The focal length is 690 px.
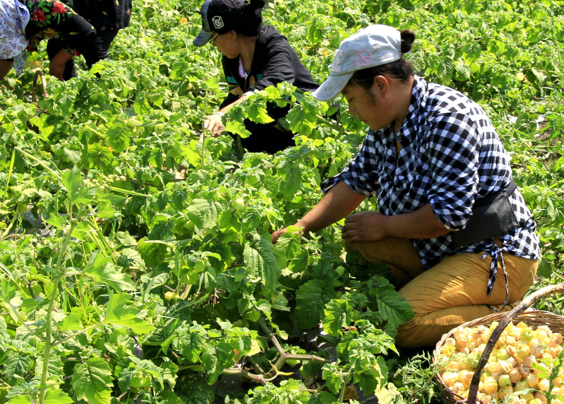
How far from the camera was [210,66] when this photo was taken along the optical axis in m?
4.53

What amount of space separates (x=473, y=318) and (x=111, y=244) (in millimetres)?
1565

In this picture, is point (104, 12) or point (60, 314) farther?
point (104, 12)

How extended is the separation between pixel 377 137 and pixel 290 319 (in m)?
0.88

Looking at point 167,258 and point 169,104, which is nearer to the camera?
point 167,258

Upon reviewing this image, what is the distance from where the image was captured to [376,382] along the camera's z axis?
237 cm

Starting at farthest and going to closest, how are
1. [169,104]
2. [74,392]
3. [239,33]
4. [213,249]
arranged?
[169,104] > [239,33] > [213,249] > [74,392]

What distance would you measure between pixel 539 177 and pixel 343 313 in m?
1.80

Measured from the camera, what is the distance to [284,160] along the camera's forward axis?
306 cm

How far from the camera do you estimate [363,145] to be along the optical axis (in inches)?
125

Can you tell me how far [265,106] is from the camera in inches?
149

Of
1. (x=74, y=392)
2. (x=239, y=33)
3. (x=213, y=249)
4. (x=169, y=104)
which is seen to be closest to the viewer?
(x=74, y=392)

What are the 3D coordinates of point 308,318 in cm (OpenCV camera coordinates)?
(10, 46, 273)

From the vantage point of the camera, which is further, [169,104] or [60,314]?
[169,104]

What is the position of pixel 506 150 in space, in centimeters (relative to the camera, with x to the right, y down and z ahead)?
(126, -29, 387)

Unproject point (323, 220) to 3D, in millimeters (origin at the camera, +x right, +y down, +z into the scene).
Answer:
(190, 83, 3148)

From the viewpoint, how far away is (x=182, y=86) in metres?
4.52

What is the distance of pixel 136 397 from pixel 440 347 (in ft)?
3.82

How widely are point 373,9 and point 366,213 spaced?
4298 millimetres

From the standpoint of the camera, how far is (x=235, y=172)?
2842 mm

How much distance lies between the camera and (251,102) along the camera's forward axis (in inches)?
135

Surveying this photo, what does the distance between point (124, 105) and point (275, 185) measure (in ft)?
6.65

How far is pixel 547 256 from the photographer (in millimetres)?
3212
